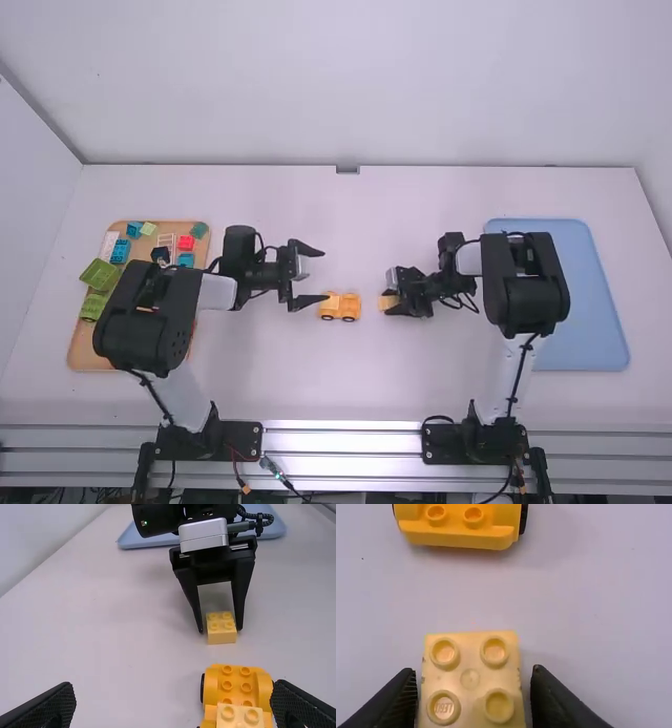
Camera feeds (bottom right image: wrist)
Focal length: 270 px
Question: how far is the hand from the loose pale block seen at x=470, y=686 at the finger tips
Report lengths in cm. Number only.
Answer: 1.1

